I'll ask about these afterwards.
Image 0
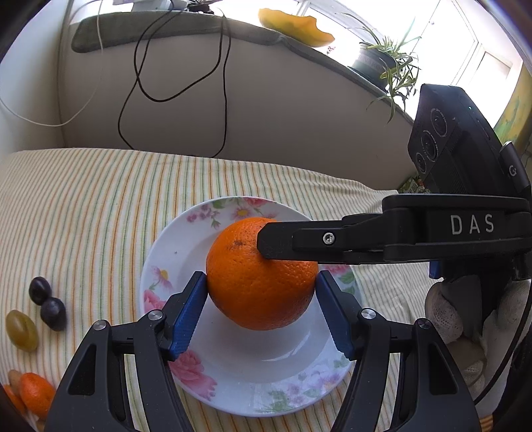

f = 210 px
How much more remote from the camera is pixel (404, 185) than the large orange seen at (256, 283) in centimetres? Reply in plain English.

The camera's distance to pixel (404, 185) is greater than its distance to the large orange seen at (256, 283) by 59.4 cm.

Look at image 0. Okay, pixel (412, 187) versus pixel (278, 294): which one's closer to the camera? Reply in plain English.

Of pixel (412, 187) and pixel (278, 294), the shallower in depth is pixel (278, 294).

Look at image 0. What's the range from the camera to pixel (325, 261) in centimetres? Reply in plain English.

In camera coordinates, pixel (325, 261) has a depth of 7.8 cm.

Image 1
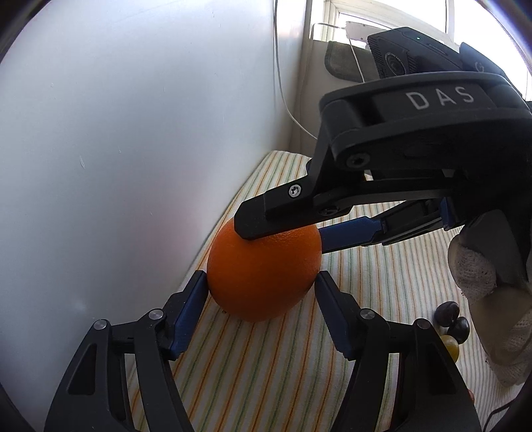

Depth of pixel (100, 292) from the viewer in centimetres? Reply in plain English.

The distance between the lens and pixel (100, 292) is 6.9 cm.

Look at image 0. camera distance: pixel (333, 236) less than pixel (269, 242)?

Yes

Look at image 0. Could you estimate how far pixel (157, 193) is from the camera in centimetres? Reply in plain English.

Measured from the camera, pixel (157, 193) is 18.6 cm away.

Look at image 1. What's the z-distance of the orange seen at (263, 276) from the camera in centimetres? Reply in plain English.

The orange seen at (263, 276) lies at roughly 9.5 cm from the camera.

